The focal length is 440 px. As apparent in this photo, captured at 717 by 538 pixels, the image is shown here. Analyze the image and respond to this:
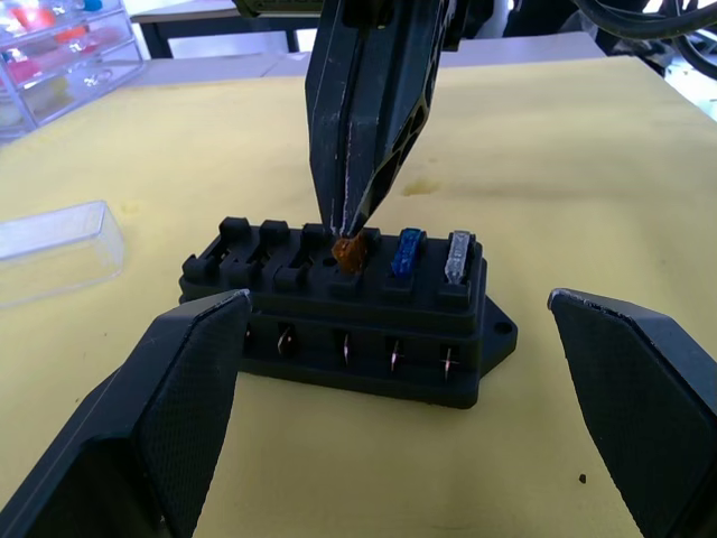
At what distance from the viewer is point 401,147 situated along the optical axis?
0.114 meters

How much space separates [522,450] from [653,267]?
9.8 centimetres

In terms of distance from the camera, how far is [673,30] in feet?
0.379

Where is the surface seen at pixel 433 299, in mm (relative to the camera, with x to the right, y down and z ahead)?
(22, 9, 121)

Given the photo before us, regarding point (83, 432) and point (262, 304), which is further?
point (262, 304)

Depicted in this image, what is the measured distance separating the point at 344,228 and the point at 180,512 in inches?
2.83

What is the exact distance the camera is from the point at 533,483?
105 mm

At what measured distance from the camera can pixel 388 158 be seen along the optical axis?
110 mm

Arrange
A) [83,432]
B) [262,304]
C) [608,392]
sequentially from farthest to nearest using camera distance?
[262,304], [608,392], [83,432]

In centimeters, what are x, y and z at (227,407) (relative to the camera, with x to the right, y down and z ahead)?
(-2.5, 2.8, 8.6)

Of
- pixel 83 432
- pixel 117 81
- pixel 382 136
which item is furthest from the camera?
pixel 117 81

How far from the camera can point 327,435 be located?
0.124m

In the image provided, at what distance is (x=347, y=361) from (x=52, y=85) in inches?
20.11

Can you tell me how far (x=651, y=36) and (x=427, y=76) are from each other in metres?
0.068

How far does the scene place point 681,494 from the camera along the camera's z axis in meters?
0.060

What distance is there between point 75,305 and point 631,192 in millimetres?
256

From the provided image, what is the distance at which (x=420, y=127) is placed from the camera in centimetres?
11.8

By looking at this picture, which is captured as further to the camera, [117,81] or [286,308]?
[117,81]

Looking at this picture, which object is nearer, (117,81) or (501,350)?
(501,350)

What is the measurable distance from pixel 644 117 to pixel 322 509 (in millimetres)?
309

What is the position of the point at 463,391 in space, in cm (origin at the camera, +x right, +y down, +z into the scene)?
(3.0, 3.4, 12.0)

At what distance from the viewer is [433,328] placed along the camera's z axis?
0.395ft

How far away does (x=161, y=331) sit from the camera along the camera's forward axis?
2.78 inches
